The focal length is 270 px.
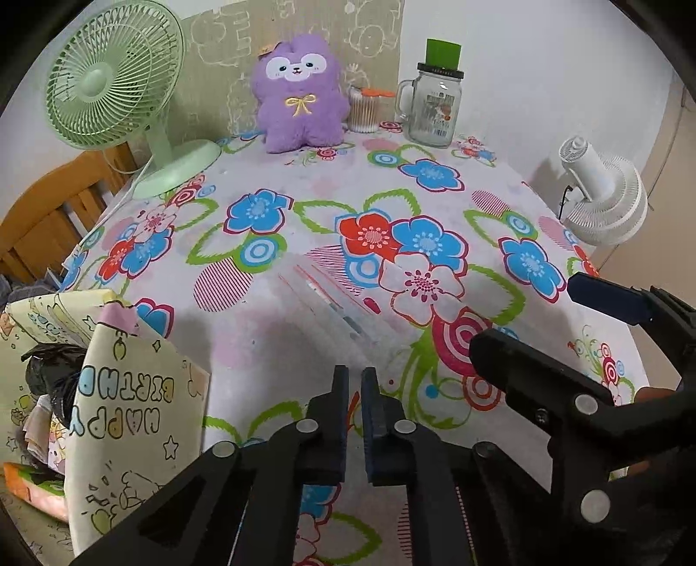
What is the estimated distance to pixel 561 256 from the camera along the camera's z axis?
0.23m

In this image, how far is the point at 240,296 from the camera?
19.5 cm

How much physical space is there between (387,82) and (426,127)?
156 millimetres

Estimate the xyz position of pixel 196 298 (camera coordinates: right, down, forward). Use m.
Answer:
(-0.127, -0.005, 0.194)

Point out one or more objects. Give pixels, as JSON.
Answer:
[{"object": "paper gift bag", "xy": [131, 418]}, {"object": "clear plastic packet", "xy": [331, 301]}]

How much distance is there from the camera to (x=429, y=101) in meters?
0.30

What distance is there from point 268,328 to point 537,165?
79.8cm

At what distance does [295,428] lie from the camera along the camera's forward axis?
76mm

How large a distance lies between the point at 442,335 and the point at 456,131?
0.48 metres

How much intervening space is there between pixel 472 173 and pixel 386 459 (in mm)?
377

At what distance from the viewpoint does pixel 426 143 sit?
1.189 feet

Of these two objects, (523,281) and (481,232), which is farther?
(481,232)

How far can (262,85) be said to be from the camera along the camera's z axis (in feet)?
0.93

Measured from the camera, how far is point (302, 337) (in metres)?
0.18

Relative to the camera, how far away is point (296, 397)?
0.505 feet

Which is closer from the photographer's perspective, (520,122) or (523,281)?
(523,281)

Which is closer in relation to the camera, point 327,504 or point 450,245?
point 327,504

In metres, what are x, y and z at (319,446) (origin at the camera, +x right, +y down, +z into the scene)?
(-0.009, 0.043, 0.073)
